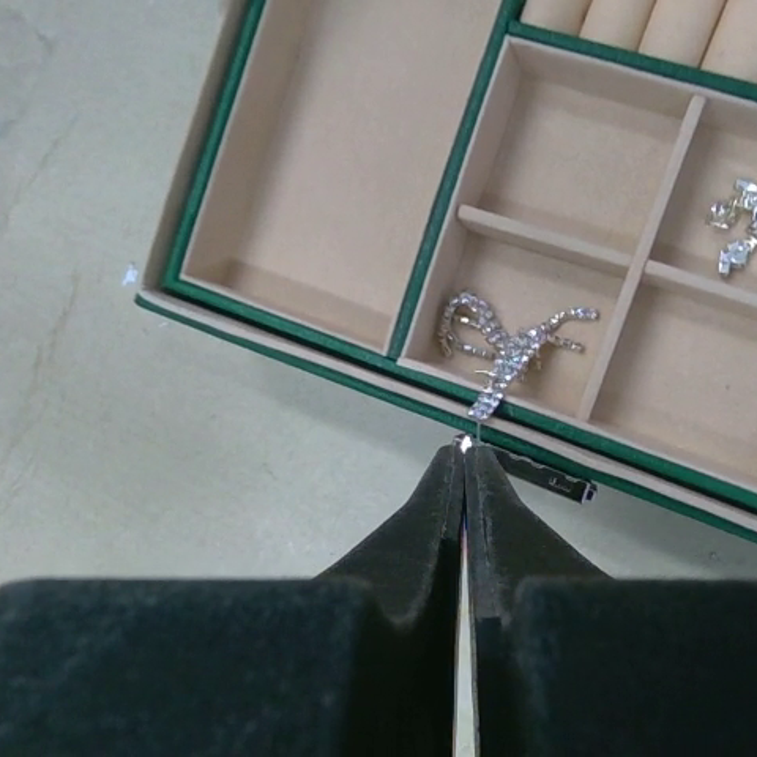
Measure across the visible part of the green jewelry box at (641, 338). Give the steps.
Physical span ≈ 9.4 cm
Edges: (595, 479), (728, 80)
Span in pixels = √((728 - 595)² + (479 - 80)²) = 421 px
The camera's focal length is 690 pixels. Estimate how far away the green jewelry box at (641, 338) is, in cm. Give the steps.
Depth = focal length × physical span / span in pixels = 690 × 9.4 / 421 = 15.4 cm
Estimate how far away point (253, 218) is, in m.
0.194
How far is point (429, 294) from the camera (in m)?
0.168
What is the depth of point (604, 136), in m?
0.172
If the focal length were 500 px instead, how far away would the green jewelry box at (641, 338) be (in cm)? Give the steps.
Depth = focal length × physical span / span in pixels = 500 × 9.4 / 421 = 11.2 cm
